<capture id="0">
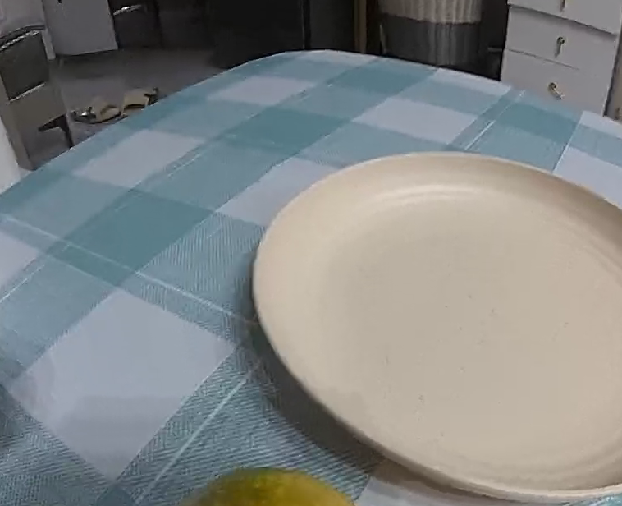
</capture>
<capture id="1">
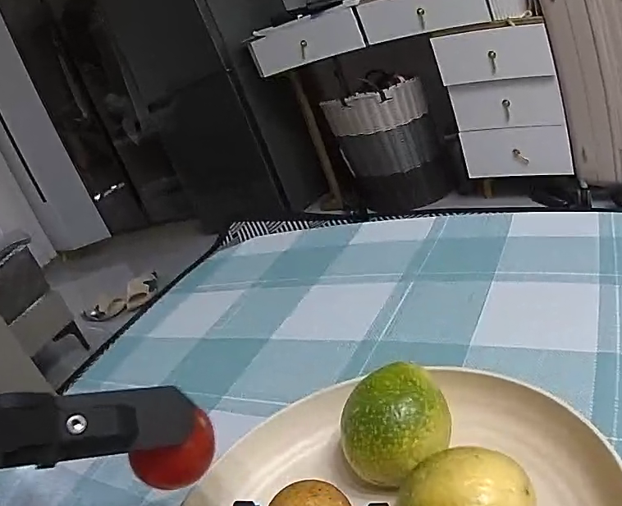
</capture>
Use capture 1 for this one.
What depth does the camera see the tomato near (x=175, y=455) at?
5.9 in
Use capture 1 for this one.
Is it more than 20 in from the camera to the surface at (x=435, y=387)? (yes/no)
no
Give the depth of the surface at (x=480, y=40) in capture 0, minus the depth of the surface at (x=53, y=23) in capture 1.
-23.0 in
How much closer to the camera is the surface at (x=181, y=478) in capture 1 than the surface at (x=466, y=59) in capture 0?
57.3 in
